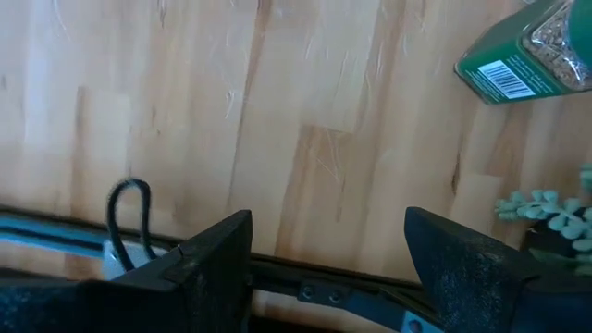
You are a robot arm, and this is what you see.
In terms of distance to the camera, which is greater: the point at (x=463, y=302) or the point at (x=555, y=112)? The point at (x=555, y=112).
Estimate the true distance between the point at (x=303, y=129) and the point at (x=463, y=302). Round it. 0.17 m.
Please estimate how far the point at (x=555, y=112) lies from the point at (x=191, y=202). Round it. 0.29 m.
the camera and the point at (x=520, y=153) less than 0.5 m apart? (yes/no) Yes.
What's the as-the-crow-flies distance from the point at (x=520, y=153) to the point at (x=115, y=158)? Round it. 0.32 m.
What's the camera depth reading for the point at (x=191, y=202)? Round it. 0.24 m.
